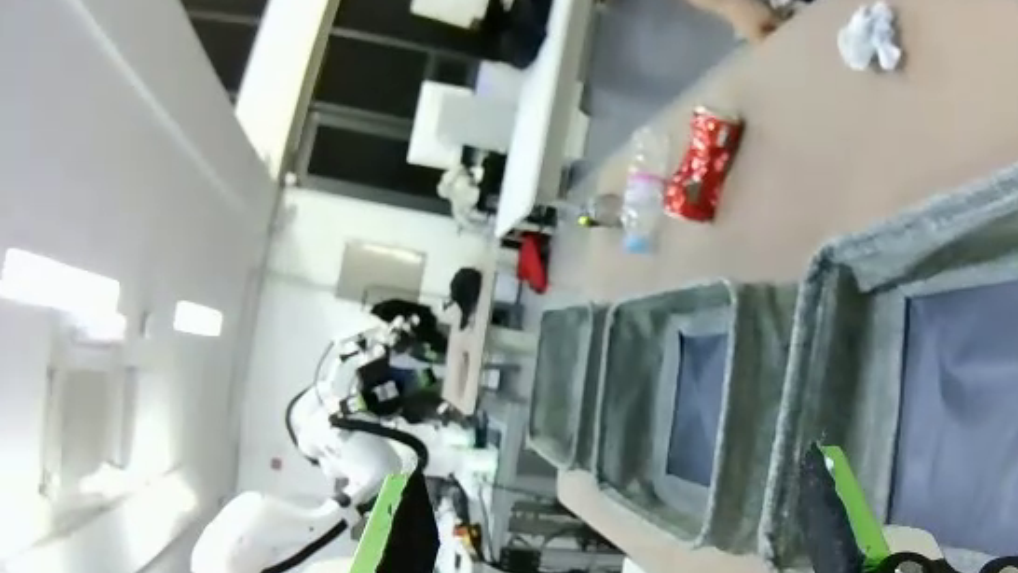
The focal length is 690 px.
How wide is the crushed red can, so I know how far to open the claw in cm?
4.9 cm
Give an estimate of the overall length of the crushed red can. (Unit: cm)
12.2 cm
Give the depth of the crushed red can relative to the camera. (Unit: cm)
70.5 cm
